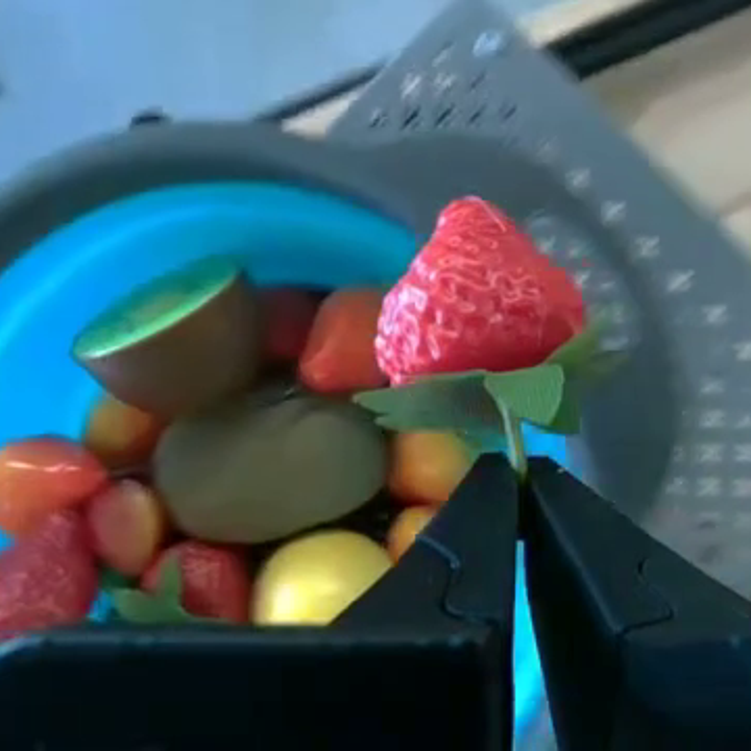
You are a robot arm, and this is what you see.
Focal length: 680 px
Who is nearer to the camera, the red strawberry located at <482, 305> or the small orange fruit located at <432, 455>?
Going with the red strawberry.
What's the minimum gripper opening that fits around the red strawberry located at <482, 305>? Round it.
About 3 centimetres, judging by the image.
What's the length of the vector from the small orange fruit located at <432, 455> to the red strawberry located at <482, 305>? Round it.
About 11 centimetres.
